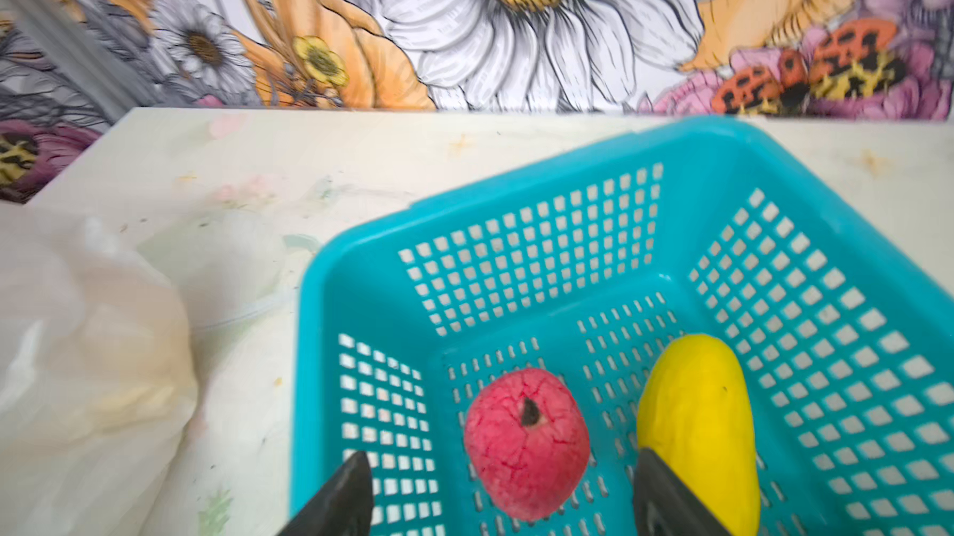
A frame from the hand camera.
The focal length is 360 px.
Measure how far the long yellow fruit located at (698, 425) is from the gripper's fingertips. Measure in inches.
4.9 inches.

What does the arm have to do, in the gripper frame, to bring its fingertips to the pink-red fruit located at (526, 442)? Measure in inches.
0.5 inches right / 2.2 inches down / 2.1 inches forward.

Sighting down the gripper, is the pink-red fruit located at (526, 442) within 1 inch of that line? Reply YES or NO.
NO.

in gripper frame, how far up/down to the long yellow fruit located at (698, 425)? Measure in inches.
2.1 inches down.

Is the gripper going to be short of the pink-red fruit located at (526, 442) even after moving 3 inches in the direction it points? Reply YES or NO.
NO.

